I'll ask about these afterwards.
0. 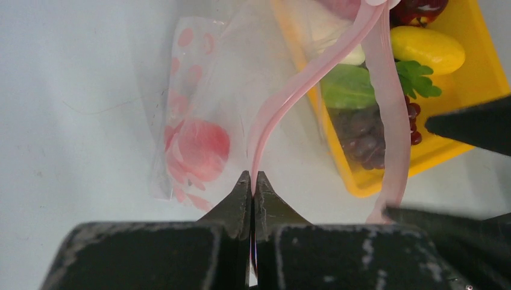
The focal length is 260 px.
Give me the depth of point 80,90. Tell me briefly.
Around 14.3 in.

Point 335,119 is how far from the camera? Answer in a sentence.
I'd estimate 13.3 in.

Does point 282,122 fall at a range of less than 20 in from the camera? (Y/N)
Y.

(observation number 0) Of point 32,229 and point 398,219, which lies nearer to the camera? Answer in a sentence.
Point 398,219 sits closer.

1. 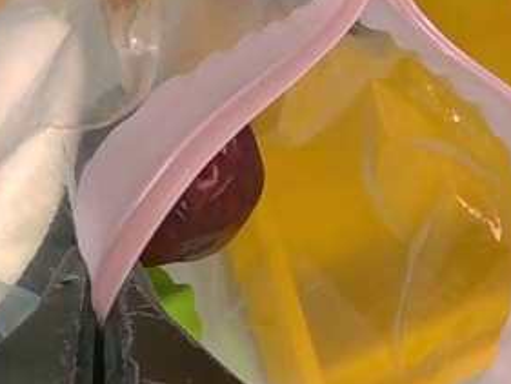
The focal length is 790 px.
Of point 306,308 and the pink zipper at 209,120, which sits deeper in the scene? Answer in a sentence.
Point 306,308 is further away.

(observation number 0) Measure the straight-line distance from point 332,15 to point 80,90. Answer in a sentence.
That's roughly 14.1 in.

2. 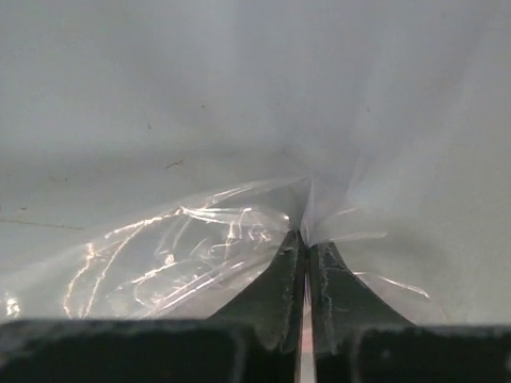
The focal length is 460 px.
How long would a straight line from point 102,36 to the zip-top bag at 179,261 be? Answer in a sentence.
It's about 2.9 in.

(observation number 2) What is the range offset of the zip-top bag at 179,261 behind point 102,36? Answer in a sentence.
The zip-top bag at 179,261 sits 1.4 in further back.

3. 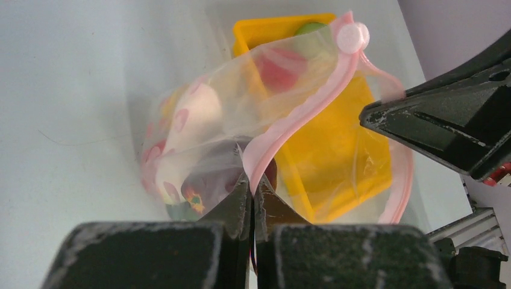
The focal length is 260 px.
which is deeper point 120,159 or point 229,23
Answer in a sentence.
Point 229,23 is deeper.

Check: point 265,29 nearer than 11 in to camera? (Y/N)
N.

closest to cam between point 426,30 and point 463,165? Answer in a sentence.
That's point 463,165.

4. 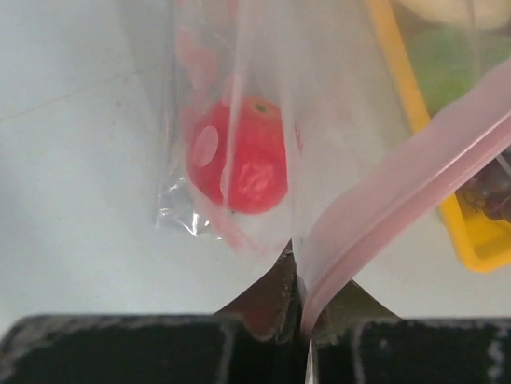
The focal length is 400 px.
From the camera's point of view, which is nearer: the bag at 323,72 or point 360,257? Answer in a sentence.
That's point 360,257.

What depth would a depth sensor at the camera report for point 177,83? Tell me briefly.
Somewhere near 12.6 in.

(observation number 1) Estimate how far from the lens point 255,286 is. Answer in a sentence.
Its depth is about 16.9 in.

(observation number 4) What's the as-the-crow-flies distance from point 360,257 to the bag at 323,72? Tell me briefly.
Straight line: 9.6 in.

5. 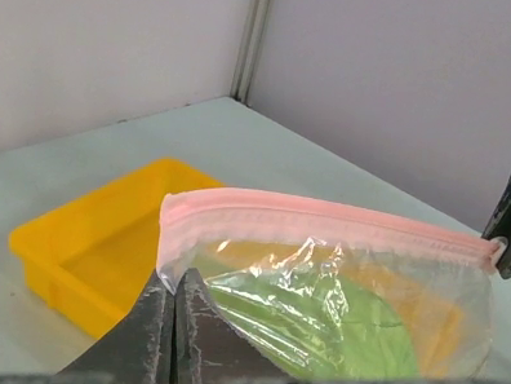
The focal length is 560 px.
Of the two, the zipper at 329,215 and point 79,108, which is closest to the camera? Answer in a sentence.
The zipper at 329,215 is closer to the camera.

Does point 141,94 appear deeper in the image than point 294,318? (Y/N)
Y.

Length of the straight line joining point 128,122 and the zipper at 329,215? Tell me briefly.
Somewhere around 28.5 in.

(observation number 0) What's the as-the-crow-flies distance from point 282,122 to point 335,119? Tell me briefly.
3.0 in or so.

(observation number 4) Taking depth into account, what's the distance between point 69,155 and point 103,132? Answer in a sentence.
It comes to 1.3 in.

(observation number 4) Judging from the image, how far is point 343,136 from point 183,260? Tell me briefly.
Best guess: 6.7 in.

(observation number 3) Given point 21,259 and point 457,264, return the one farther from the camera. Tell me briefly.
Looks like point 457,264.

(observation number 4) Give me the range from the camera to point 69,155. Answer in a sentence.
The depth is 13.3 in.

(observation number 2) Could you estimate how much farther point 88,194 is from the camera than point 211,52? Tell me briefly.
0.9 in farther.

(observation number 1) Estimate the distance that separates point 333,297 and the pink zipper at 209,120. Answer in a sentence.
The distance is about 14.8 in.

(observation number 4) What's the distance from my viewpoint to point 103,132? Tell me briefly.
Depth: 13.1 in.

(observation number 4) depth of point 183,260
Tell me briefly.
About 13.8 in from the camera.

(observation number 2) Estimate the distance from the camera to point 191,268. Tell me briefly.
6.2 in, roughly.

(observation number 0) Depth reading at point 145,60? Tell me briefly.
Close to 14.4 in.

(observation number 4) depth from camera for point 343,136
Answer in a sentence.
That's 12.6 in.

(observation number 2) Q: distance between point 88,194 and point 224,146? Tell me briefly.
Around 1.8 in.

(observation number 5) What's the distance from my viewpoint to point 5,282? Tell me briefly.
Depth: 20.4 in.

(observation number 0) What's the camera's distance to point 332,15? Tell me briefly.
About 13.0 in from the camera.

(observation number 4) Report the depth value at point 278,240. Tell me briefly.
Depth: 13.3 in.

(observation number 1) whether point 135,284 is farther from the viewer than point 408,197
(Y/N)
N.

